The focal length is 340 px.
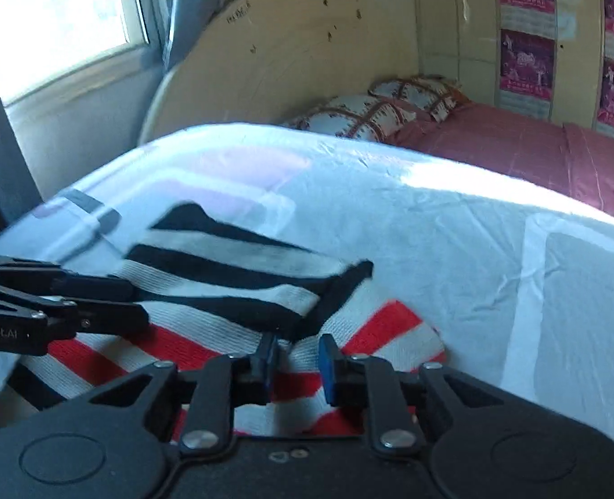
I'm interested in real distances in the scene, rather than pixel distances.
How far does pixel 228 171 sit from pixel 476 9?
7.396 ft

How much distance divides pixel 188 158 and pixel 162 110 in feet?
1.51

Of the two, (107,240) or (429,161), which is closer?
(107,240)

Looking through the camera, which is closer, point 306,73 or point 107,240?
point 107,240

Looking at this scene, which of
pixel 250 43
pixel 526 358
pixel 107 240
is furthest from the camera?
pixel 250 43

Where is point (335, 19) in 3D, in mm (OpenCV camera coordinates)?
(124, -989, 1194)

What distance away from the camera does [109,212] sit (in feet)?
1.21

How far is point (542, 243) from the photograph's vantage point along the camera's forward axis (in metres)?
0.25

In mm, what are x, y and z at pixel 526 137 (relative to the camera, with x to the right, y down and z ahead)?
(955, -502, 1177)

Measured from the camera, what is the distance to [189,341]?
0.505 feet

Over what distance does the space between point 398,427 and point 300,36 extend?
1.32 meters

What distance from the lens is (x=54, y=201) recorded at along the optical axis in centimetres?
43.3

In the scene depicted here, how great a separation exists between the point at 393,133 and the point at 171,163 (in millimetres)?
798

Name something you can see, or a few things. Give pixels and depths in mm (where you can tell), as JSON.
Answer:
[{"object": "pink bedspread", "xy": [535, 153], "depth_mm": 1051}, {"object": "window", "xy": [53, 17]}]

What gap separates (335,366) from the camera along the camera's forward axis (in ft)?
0.32

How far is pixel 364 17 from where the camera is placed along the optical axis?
4.427 ft

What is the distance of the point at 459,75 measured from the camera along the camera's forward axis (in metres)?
1.95

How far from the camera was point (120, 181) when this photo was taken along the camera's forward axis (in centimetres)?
43.8
